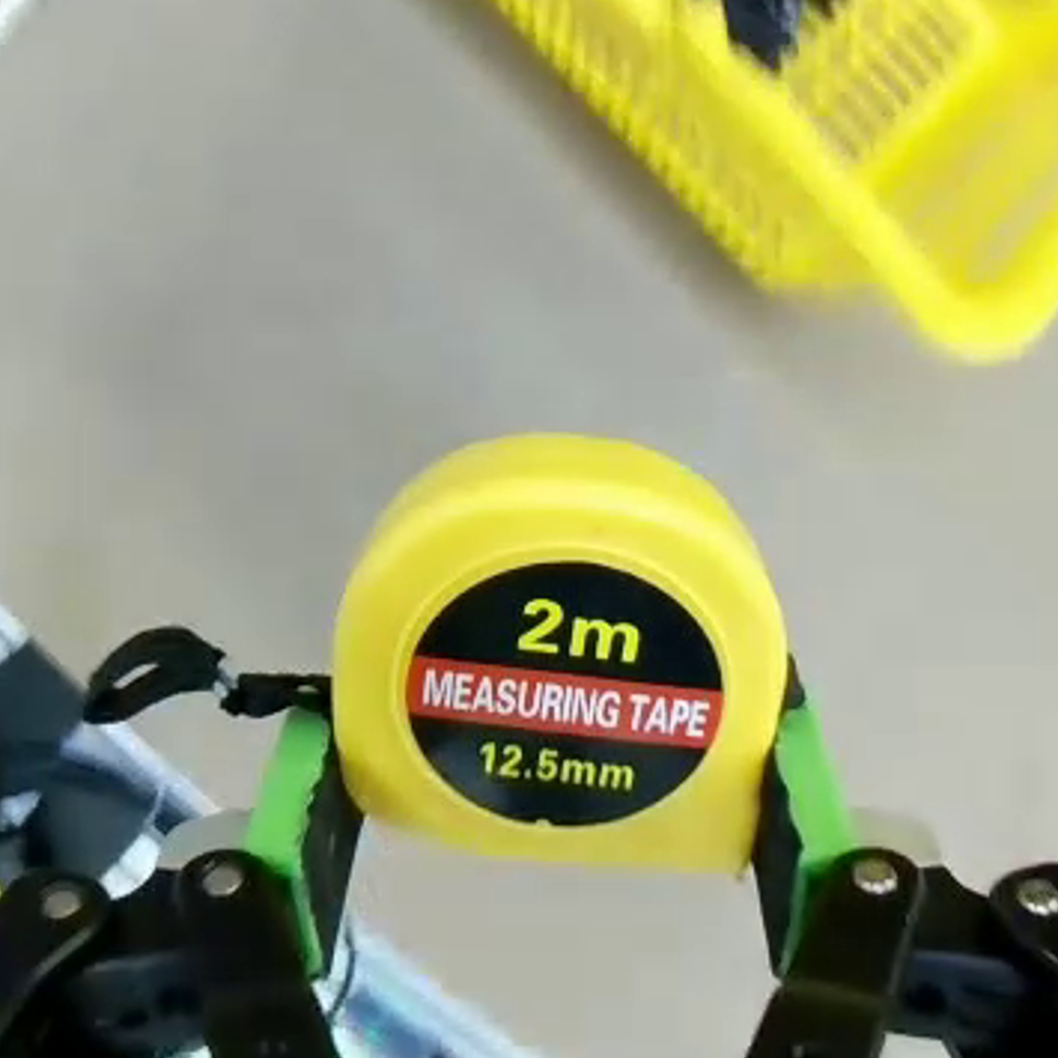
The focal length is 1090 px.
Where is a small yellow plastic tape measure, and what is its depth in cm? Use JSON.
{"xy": [558, 663], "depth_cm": 11.9}
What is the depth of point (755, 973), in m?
0.486
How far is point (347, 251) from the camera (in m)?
0.468
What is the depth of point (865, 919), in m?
0.090
